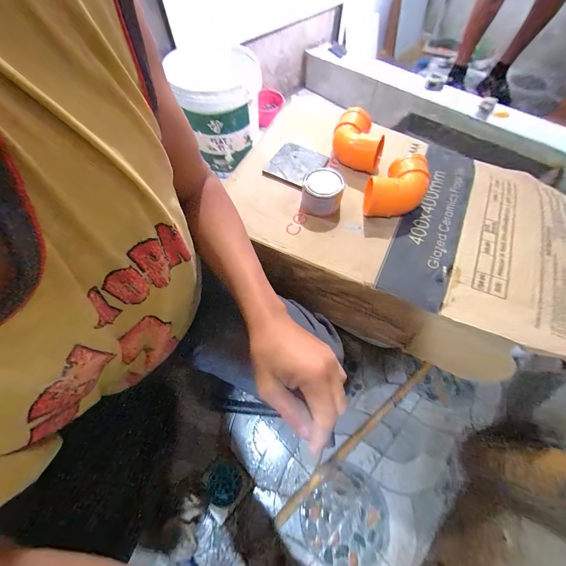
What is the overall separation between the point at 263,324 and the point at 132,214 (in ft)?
0.504

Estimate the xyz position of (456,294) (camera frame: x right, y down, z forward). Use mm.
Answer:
(248, 16, 354)

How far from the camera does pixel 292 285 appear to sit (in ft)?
1.417

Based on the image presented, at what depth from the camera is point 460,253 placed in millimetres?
383

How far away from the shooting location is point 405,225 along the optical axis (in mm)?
417

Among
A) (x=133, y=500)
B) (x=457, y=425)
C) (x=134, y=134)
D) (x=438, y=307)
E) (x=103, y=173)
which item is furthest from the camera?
(x=457, y=425)

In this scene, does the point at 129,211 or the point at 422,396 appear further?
the point at 422,396

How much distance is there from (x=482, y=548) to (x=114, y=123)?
71.3cm

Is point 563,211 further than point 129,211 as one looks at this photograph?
Yes

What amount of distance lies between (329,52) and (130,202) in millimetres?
1544

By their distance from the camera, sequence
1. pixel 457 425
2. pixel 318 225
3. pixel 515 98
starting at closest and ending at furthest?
1. pixel 318 225
2. pixel 457 425
3. pixel 515 98

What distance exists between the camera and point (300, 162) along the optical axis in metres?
0.486

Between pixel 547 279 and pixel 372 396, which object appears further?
pixel 372 396

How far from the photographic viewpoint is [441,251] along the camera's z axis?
1.266 ft

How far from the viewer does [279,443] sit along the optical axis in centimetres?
56.5

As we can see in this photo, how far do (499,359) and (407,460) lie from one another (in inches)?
13.65

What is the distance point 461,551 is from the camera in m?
0.412

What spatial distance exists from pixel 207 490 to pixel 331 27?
6.578ft

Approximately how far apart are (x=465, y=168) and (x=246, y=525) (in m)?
0.830

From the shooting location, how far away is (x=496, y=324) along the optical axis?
32.8 centimetres

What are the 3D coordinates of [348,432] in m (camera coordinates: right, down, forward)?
(0.150, 0.344, 0.568)

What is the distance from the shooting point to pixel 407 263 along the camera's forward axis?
1.237ft

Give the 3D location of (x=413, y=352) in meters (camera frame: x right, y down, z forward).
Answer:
(0.215, 0.115, 0.407)
